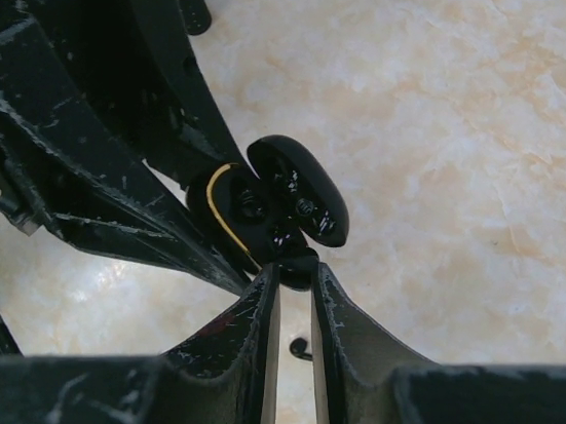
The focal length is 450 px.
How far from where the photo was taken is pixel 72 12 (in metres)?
0.142

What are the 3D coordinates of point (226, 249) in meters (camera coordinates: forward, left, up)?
(0.171, 0.021, -0.014)

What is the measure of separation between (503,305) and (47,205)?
15.50 inches

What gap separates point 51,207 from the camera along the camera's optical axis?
0.169 m

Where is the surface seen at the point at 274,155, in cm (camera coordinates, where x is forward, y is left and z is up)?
(15.8, 0.3, 2.0)

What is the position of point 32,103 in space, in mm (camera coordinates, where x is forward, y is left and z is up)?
(126, 69, 30)

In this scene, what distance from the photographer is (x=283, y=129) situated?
48.1 cm

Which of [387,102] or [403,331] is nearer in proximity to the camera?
[403,331]

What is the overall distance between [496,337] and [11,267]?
0.497 meters

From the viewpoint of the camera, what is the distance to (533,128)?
0.446m

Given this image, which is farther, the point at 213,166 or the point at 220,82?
the point at 220,82

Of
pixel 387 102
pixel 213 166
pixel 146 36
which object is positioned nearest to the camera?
pixel 146 36

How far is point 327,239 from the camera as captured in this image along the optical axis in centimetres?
17.2

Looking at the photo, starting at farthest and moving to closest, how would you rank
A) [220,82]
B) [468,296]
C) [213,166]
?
[220,82] > [468,296] > [213,166]

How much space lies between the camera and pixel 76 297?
46.7 cm

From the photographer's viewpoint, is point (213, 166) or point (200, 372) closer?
point (200, 372)

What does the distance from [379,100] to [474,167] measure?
4.83 inches

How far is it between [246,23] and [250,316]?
489 millimetres

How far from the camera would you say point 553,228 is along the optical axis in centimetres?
42.0

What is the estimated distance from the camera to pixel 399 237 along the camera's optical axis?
43.8 cm

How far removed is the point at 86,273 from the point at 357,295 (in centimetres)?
28.0

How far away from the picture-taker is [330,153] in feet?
1.536

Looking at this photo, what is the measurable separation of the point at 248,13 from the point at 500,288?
0.410 m
